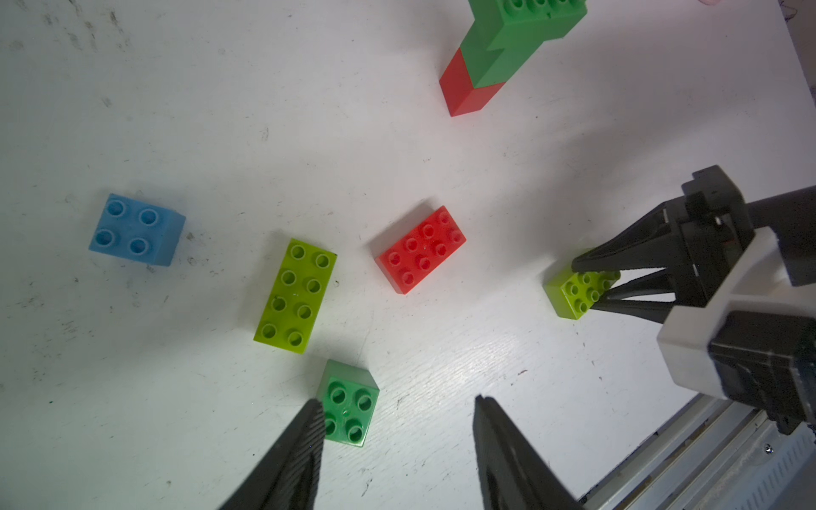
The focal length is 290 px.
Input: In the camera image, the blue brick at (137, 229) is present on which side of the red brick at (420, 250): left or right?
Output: left
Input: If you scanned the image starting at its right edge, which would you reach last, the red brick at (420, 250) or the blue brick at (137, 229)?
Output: the blue brick
